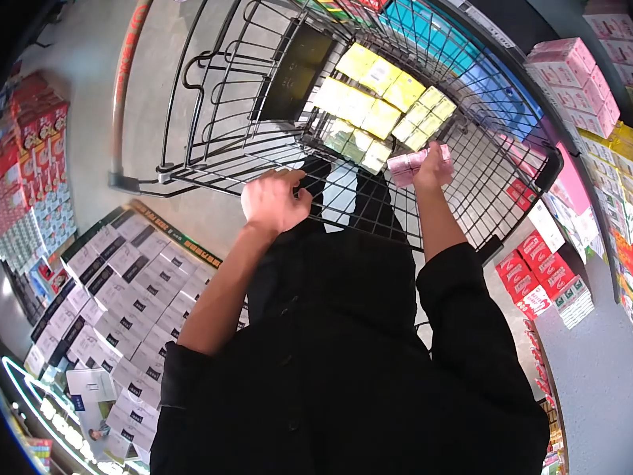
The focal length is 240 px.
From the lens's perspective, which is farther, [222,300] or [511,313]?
[511,313]

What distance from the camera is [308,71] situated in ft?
1.416

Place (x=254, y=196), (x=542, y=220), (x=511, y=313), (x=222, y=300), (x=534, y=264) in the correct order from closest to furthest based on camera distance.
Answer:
(x=222, y=300), (x=254, y=196), (x=542, y=220), (x=534, y=264), (x=511, y=313)

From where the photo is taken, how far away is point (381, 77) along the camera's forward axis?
1.443 ft

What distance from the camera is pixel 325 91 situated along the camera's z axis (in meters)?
0.497

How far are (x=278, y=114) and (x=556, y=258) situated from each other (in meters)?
1.338

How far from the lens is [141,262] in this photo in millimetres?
1197

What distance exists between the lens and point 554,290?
693 mm

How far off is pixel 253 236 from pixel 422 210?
29.2cm

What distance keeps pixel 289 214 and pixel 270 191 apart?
46 millimetres

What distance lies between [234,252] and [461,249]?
0.319 meters

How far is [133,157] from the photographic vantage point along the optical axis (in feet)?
3.512

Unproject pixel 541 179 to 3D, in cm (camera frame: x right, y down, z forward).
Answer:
(42.6, -11.7, 30.5)

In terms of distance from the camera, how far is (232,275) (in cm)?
31.2

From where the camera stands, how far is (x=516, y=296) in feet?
2.970

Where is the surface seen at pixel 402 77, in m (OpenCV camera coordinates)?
(0.178, -0.352, 0.423)

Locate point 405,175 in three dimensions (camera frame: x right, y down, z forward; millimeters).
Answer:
(203, -145, 525)

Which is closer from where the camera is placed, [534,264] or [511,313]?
[534,264]

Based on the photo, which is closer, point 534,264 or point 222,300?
point 222,300

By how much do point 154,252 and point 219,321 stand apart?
133.6 cm

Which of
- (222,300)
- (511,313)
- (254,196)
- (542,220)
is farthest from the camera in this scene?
(511,313)

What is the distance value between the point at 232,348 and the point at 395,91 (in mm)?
567

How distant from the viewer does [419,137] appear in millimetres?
476
